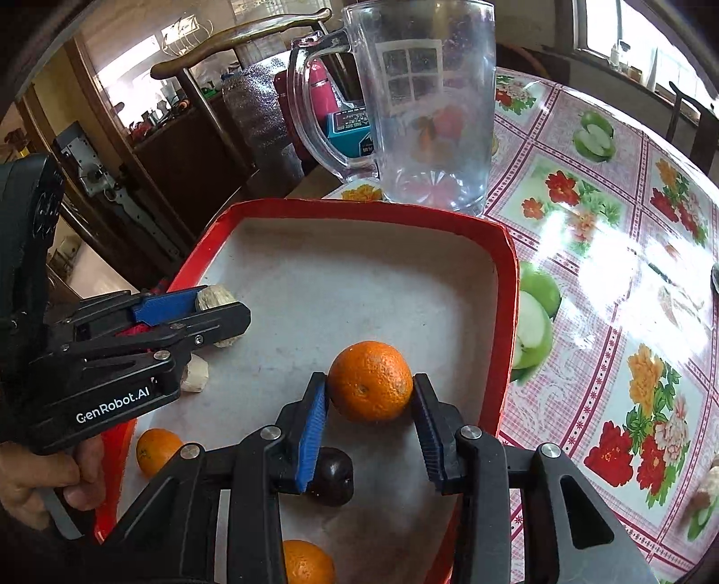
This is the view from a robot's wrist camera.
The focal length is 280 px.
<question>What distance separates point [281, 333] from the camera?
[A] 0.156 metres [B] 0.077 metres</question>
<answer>A</answer>
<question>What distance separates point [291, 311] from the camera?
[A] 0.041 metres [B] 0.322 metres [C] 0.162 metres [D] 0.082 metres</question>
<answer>C</answer>
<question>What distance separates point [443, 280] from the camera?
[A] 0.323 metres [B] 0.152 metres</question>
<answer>B</answer>
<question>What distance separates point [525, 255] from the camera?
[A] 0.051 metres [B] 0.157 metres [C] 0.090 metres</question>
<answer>B</answer>
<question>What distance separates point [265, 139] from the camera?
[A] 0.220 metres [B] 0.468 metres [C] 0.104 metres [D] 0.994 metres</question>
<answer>B</answer>
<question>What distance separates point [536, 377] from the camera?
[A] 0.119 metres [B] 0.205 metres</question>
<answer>A</answer>
